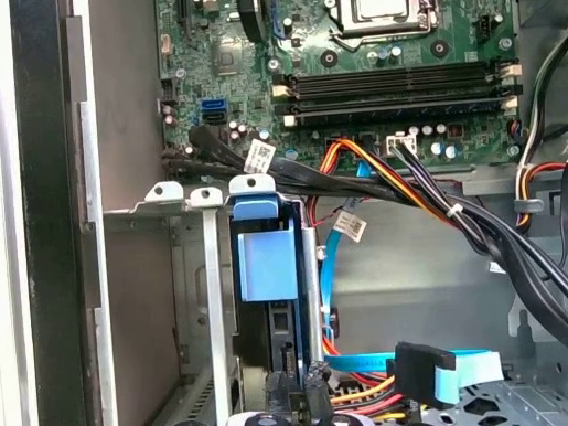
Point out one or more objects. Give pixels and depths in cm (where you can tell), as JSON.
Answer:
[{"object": "disk", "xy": [271, 291], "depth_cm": 16.5}, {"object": "flat blue cable", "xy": [362, 362]}]

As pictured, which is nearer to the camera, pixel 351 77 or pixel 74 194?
pixel 74 194

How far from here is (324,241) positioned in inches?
11.31

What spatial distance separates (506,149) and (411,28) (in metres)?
0.104

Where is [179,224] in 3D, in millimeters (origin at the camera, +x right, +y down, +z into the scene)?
(-78, 9, 322)

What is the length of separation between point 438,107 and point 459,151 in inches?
1.68

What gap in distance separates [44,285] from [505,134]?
288mm

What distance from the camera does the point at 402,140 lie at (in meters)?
0.278

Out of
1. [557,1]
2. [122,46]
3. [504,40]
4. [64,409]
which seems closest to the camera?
[64,409]

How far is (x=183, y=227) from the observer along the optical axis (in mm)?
322

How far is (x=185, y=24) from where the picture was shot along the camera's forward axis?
30.5 centimetres

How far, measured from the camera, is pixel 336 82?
297 mm

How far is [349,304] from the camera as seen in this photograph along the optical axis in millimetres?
320

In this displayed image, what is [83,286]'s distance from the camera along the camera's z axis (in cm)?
15.4

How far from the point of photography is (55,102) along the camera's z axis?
15.2 centimetres

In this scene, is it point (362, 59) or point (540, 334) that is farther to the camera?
point (362, 59)

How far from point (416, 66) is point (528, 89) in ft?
0.262

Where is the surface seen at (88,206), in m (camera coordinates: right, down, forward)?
(-0.072, -0.002, 0.157)
